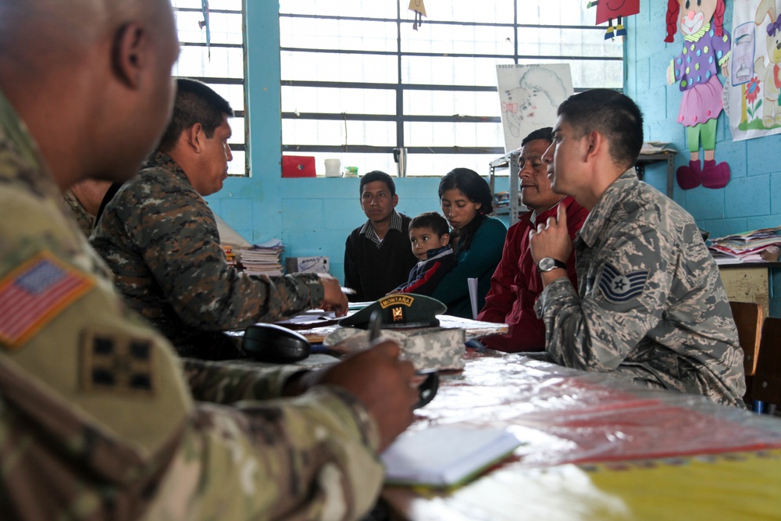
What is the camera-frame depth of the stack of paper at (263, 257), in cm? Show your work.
Edge pixels: (238, 255), (281, 255)
True size parallel to the image plane ≈ 33.2 cm
Size in the image = 281 - 238 = 43 px
Focal length ≈ 630 px
Depth = focal length * true size / size in the image = 630 * 33.2 / 43 = 486.4 cm
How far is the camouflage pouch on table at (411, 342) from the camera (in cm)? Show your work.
Edge pixels: (324, 344), (465, 344)
True size parallel to the image plane ≈ 25.5 cm
Size in the image = 465 - 324 = 141 px
Depth = focal length * true size / size in the image = 630 * 25.5 / 141 = 113.9 cm
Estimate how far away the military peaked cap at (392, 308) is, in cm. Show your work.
Edge pixels: (344, 318), (444, 312)
True size parallel to the image plane ≈ 24.2 cm
Size in the image = sqrt((444 - 344)^2 + (318 - 312)^2) = 100 px
Depth = focal length * true size / size in the image = 630 * 24.2 / 100 = 152.5 cm
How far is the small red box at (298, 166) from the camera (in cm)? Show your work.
Edge pixels: (281, 167), (315, 167)
True size parallel to the image plane ≈ 28.5 cm
Size in the image = 315 - 281 = 34 px
Depth = focal length * true size / size in the image = 630 * 28.5 / 34 = 528.1 cm
